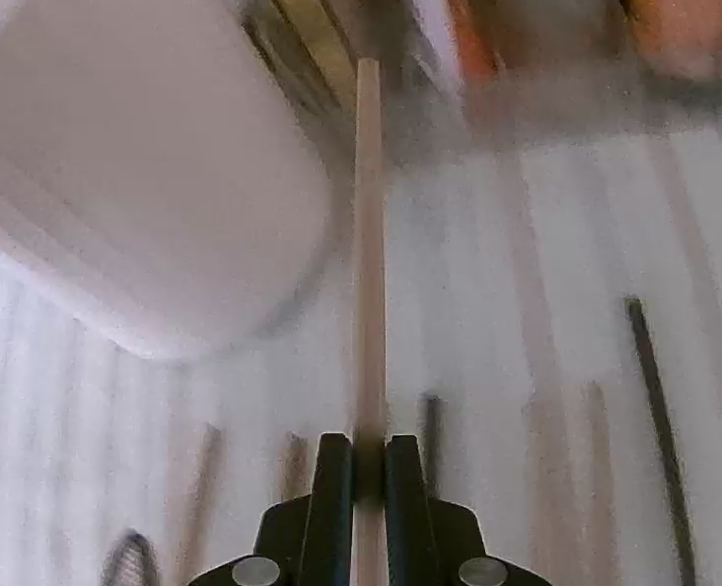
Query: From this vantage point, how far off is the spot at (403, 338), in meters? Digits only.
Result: 0.271
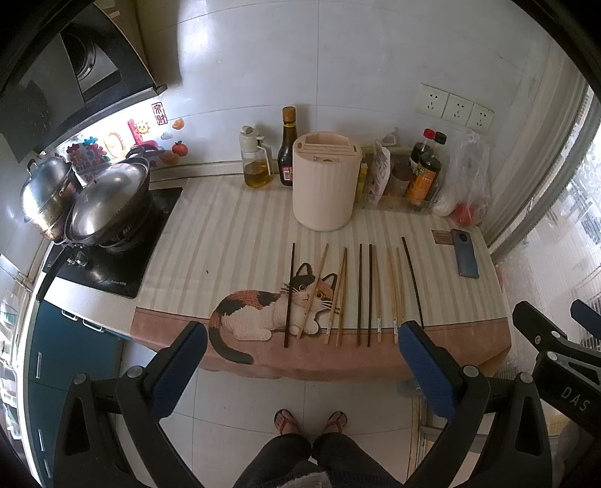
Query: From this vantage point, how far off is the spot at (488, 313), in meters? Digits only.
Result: 0.431
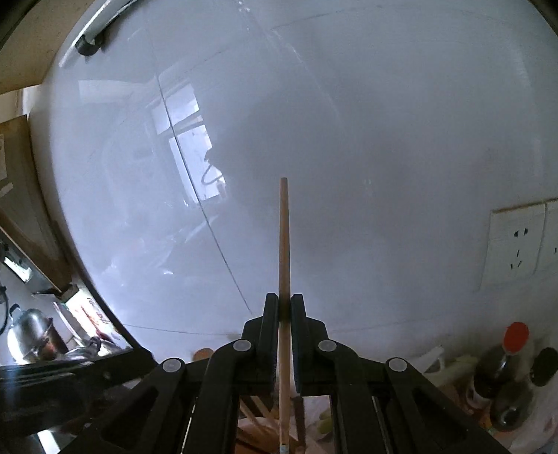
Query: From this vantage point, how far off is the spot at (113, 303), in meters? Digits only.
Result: 0.339
